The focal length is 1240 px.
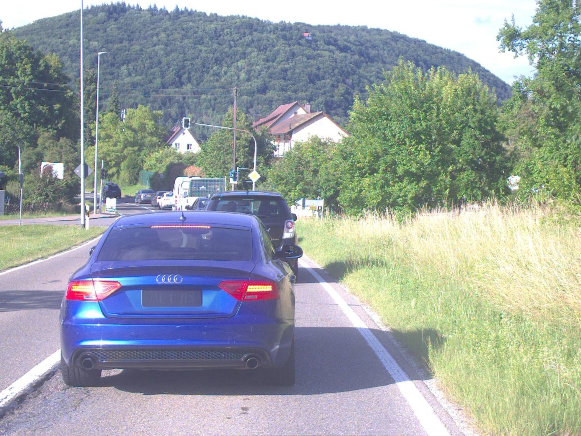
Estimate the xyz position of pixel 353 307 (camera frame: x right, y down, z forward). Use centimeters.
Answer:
(85, 121, 1686)

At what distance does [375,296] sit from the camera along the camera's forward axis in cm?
1828

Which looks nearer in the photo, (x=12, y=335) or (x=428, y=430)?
(x=428, y=430)

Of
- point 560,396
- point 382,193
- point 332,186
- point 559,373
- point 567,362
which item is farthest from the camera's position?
point 332,186

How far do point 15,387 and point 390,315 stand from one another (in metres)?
6.82

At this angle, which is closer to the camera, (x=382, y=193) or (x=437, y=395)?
(x=437, y=395)

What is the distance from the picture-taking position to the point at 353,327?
14.7m

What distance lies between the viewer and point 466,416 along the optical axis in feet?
28.7

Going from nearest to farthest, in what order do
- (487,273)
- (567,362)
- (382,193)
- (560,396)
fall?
(560,396) → (567,362) → (487,273) → (382,193)

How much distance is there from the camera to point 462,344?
11409 mm

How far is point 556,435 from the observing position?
743 cm

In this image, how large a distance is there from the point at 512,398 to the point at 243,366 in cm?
191

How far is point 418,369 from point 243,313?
270cm

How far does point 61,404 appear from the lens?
30.0 feet

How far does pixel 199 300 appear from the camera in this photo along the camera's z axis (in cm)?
902

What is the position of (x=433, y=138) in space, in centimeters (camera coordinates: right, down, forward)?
(543, -298, 4711)

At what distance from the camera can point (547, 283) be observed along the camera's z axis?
1461cm

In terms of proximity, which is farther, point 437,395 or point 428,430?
point 437,395

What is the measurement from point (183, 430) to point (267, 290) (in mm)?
1374

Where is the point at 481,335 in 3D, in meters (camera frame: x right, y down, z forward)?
(1.74, 1.07, 11.35)

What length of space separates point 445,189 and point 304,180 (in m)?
33.1

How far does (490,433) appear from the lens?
7861 mm

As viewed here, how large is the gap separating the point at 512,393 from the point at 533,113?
119 feet
